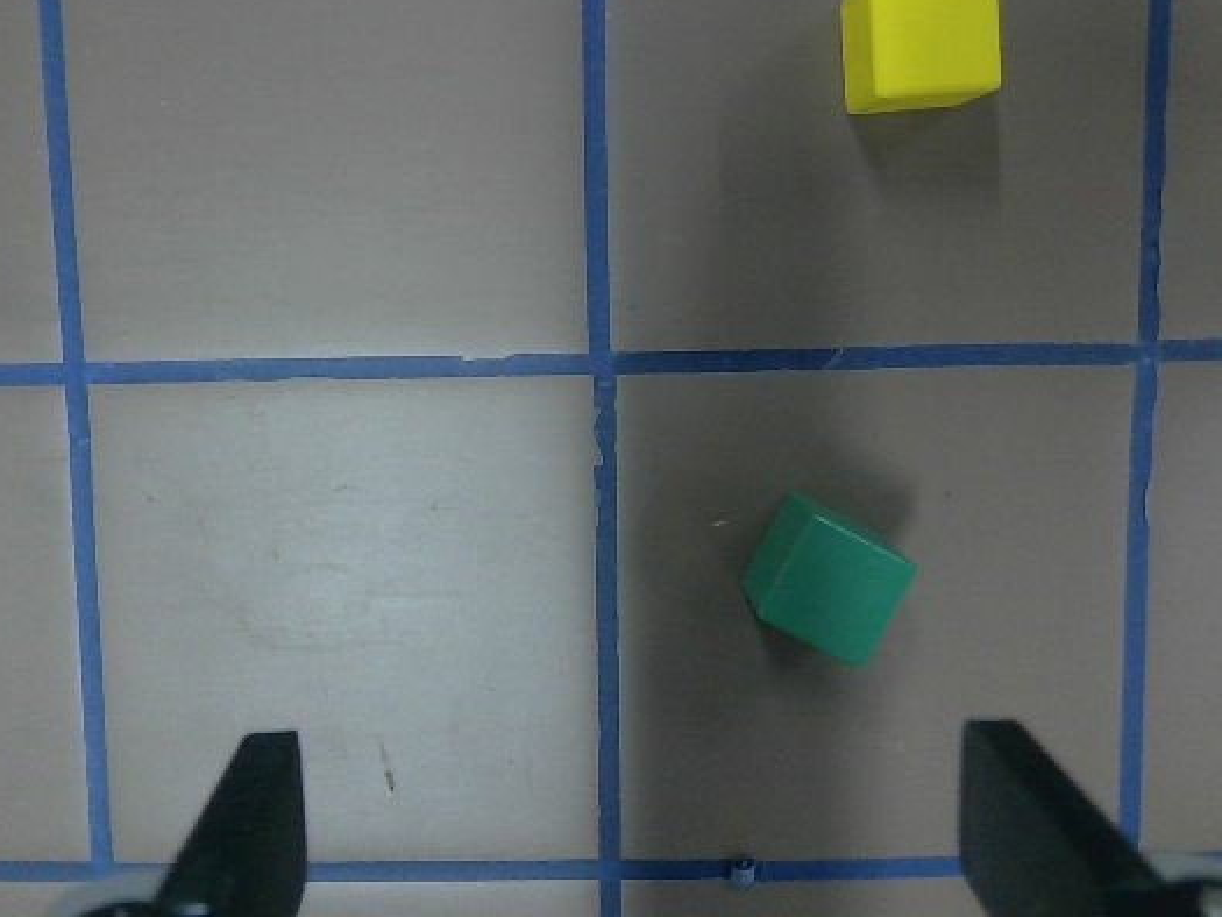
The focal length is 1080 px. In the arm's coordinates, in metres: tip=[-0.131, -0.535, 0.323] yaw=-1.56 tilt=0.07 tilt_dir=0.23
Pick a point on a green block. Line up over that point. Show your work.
Green block: pixel (825, 580)
Spot straight below the gripper: (585, 459)
Error right in the image ≈ 0.095 m
Error up in the image ≈ -0.044 m
Image right, in the arm's axes = (cos(yaw), sin(yaw)) = (cos(-1.56), sin(-1.56)) = (0.011, -1.000)
Image up, in the arm's axes = (-sin(yaw), cos(yaw)) = (1.000, 0.011)
Move = error right · image right + error up · image up = 0.095 · (0.011, -1.000) + (-0.044) · (1.000, 0.011) = (-0.043, -0.095) m
Target = tip + move = (-0.131, -0.535) + (-0.043, -0.095) = (-0.174, -0.630) m
Distance to move = √((-0.043)² + (-0.095)²) = 0.104 m
Lined up to begin with (within 0.02 m)? 0.104 ≥ 0.02, so no
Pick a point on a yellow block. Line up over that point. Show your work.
Yellow block: pixel (918, 22)
Spot straight below the gripper: (585, 459)
Error right in the image ≈ 0.131 m
Error up in the image ≈ 0.175 m
Image right, in the arm's axes = (cos(yaw), sin(yaw)) = (cos(-1.56), sin(-1.56)) = (0.011, -1.000)
Image up, in the arm's axes = (-sin(yaw), cos(yaw)) = (1.000, 0.011)
Move = error right · image right + error up · image up = 0.131 · (0.011, -1.000) + 0.175 · (1.000, 0.011) = (0.176, -0.129) m
Target = tip + move = (-0.131, -0.535) + (0.176, -0.129) = (0.045, -0.664) m
Distance to move = √(0.176² + (-0.129)²) = 0.218 m
Lined up to begin with (within 0.02 m)? 0.218 ≥ 0.02, so no
